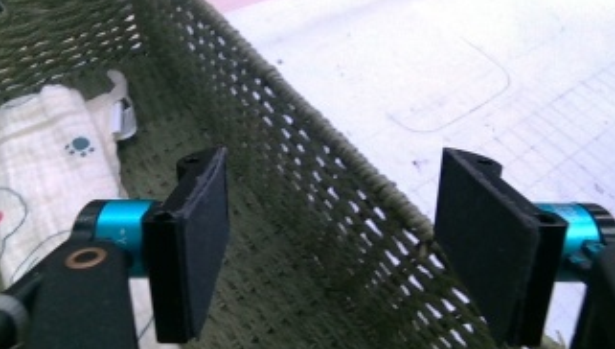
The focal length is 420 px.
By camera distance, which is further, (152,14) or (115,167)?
(152,14)

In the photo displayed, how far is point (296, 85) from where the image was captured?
1.197 feet

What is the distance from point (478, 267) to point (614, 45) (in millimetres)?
503

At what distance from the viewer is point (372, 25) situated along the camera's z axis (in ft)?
1.403

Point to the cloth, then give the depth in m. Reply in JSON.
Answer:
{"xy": [48, 150], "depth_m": 0.254}

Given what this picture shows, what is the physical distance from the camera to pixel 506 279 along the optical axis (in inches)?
3.05

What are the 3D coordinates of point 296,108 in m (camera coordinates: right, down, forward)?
(-0.005, -0.030, 0.186)

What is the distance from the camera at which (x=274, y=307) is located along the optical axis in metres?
0.243

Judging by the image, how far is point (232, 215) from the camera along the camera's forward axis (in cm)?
27.3

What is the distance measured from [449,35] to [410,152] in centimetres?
17.6

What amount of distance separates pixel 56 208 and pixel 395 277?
0.632 feet

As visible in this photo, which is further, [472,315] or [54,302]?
[472,315]

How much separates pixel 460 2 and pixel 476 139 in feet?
0.697

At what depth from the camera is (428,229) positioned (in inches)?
6.00

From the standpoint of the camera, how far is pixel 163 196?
27.7 cm

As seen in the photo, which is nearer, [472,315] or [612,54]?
[472,315]

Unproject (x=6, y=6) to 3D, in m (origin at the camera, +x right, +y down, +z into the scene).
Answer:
(-0.204, -0.114, 0.266)

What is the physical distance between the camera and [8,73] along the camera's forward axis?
11.69 inches
